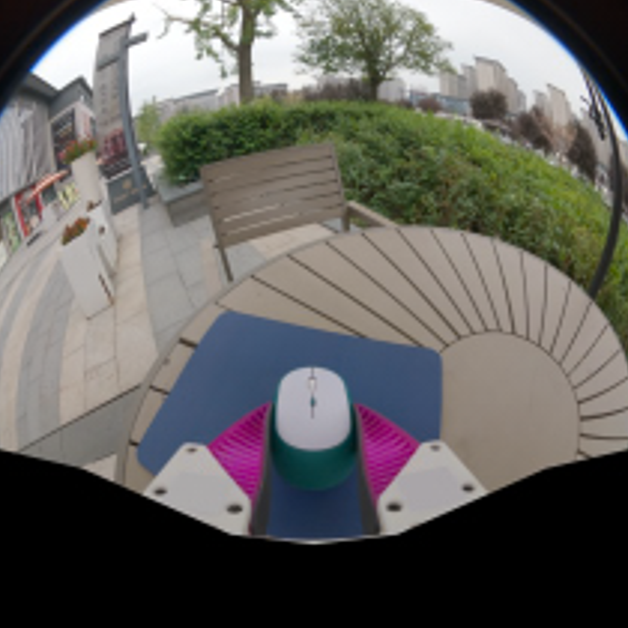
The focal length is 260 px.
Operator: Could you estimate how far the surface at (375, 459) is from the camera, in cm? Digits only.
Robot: 9.6
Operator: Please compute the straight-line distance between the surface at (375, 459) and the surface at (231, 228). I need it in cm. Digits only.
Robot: 80.0
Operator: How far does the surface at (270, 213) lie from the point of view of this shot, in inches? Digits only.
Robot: 31.4
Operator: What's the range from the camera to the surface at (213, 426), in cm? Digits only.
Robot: 21.0
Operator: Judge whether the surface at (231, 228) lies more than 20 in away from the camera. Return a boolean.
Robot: true
